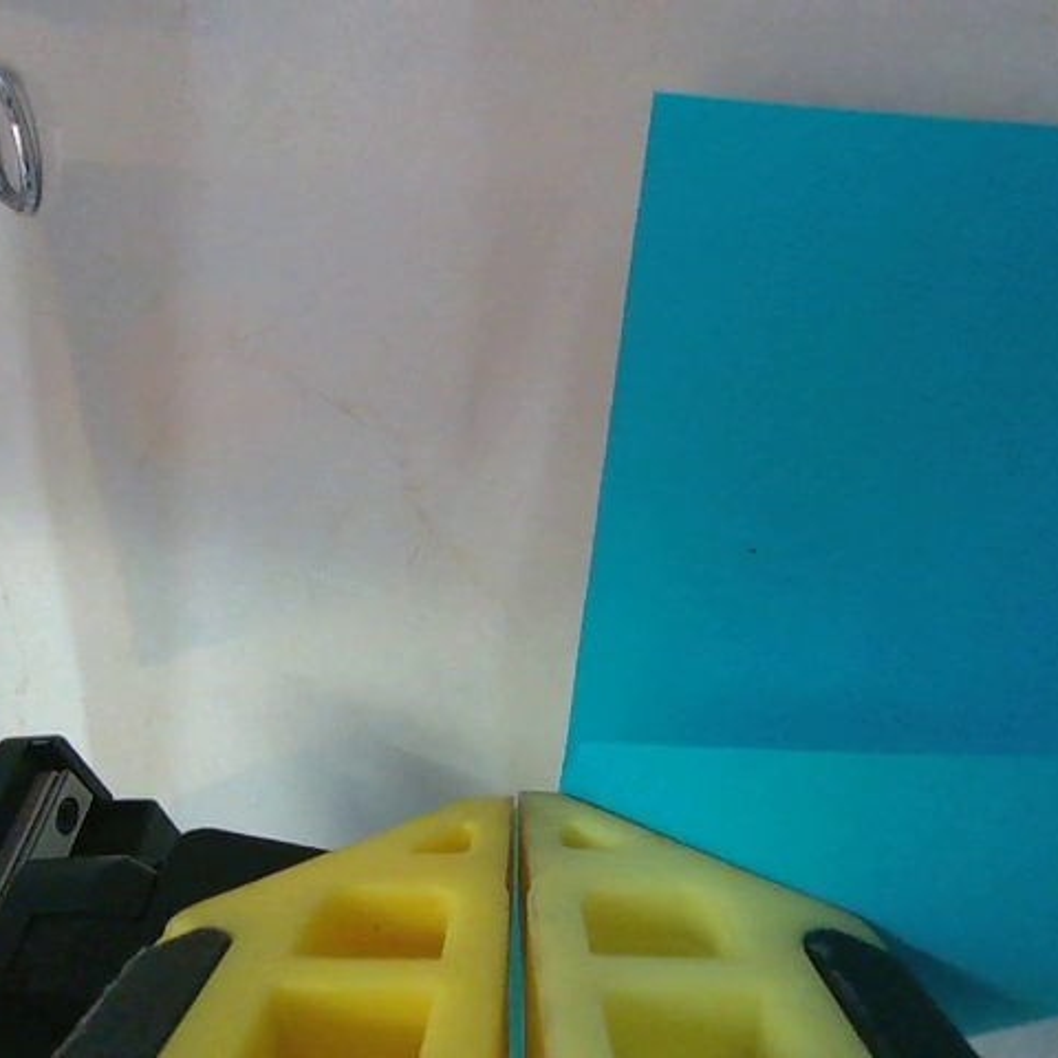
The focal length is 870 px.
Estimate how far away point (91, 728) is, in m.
0.362
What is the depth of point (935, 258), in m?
0.067
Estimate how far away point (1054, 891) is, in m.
0.066
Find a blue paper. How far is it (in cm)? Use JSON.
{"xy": [898, 660], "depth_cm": 7.1}
